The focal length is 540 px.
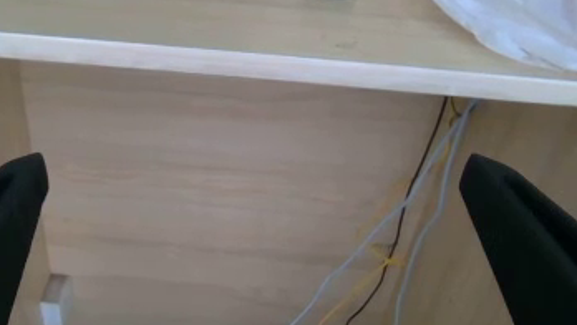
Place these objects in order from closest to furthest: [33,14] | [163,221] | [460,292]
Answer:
[33,14] → [460,292] → [163,221]

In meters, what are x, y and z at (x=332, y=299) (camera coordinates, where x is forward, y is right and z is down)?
(1.233, 0.095, 0.313)

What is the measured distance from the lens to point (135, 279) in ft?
3.884

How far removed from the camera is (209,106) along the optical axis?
36.97 inches

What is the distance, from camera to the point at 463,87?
426 millimetres

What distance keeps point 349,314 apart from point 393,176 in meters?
0.393

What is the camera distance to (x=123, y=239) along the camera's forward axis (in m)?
1.113

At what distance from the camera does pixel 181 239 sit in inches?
44.11

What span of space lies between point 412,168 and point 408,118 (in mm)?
109

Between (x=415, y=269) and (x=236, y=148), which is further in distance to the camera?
(x=415, y=269)

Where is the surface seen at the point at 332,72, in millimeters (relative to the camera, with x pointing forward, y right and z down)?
(410, 30, -66)

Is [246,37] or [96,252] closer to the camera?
[246,37]

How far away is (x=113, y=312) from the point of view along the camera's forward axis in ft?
4.107

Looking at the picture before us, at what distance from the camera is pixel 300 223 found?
1.108 m

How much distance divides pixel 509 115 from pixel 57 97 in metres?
0.729

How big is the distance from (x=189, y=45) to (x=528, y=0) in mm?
254

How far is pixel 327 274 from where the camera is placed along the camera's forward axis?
119.7cm

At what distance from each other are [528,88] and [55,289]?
3.476 ft

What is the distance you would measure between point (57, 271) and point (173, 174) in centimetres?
40.2

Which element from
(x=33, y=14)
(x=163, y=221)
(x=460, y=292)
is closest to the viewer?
(x=33, y=14)

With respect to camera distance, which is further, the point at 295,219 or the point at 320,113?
the point at 295,219

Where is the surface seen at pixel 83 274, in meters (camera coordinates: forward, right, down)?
(1.170, -0.468, 0.256)

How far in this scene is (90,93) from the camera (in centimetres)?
90.7
